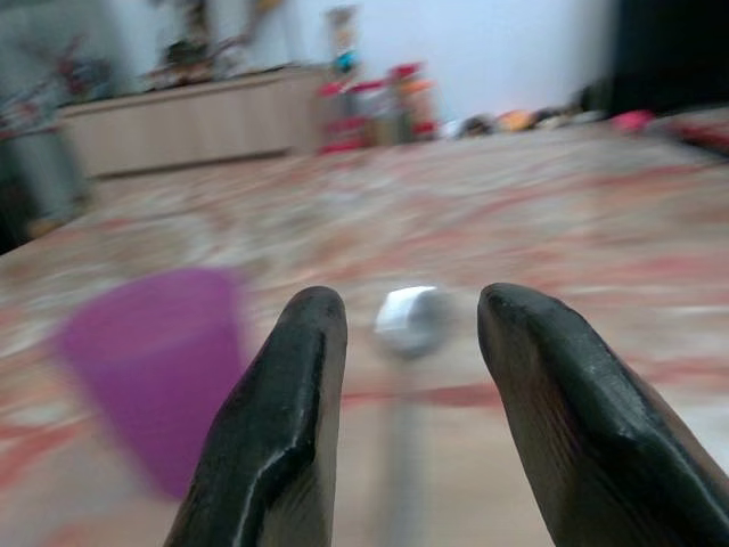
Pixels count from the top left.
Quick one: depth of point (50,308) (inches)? That's 15.9 in.
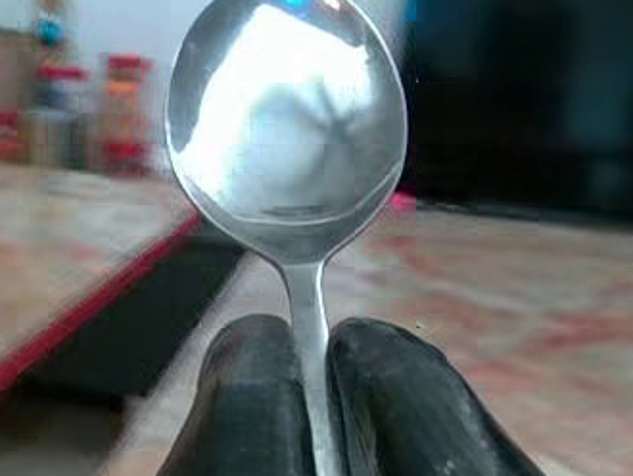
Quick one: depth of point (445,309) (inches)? That's 23.6 in.
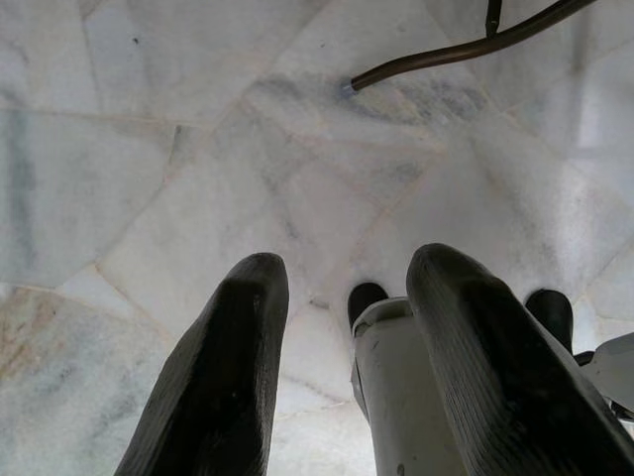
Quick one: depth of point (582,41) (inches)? That's 25.8 in.
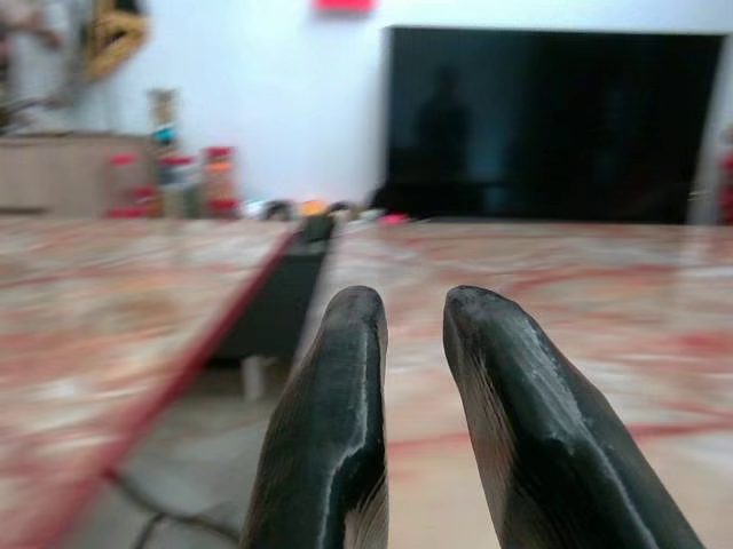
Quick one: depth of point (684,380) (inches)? That's 12.8 in.
